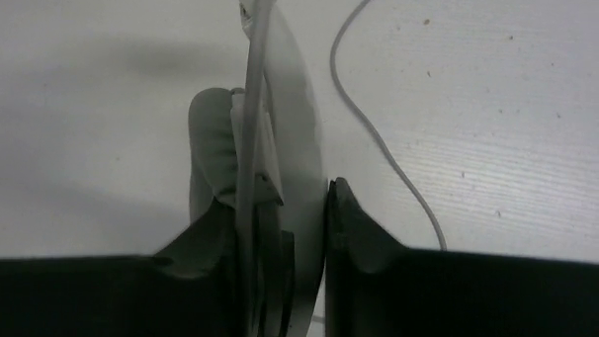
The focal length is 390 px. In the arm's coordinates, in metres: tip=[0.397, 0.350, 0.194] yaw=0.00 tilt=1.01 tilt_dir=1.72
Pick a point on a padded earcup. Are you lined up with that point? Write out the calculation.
Padded earcup: at (213, 151)
Spot straight below the gripper: (337, 184)
Gap right in the image ~ -0.012 m
Gap up in the image ~ 0.010 m
Image right, in the arm's axes = (cos(yaw), sin(yaw)) = (cos(0.00), sin(0.00)) = (1.000, 0.000)
Image up, in the arm's axes = (-sin(yaw), cos(yaw)) = (0.000, 1.000)
Move = gap right * image right + gap up * image up = -0.012 * (1.000, 0.000) + 0.010 * (0.000, 1.000) = (-0.012, 0.010) m
Target = tip + move = (0.397, 0.350) + (-0.012, 0.010) = (0.385, 0.360) m
Length of the move = sqrt((-0.012)**2 + 0.010**2) = 0.016 m
Lined up (within 0.02 m)? 0.016 < 0.02, so yes
